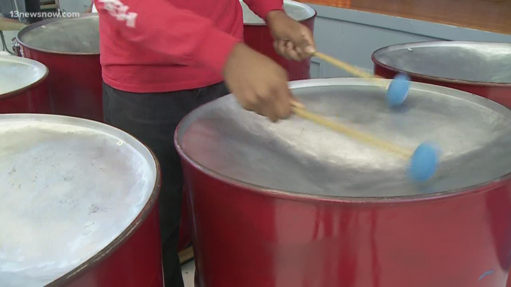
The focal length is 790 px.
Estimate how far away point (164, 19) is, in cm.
103.0
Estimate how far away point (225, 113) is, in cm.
118.3
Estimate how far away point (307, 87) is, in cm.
127.8
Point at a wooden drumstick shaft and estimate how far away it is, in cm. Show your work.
Location: (352, 132)
Endpoints: (293, 109), (411, 156)
Size in the image = √((411 − 293)² + (156 − 109)²) = 127 px
True size ≈ 17.0 cm
Depth = focal length × true size / size in the image = 790 × 17.0 / 127 = 105.7 cm
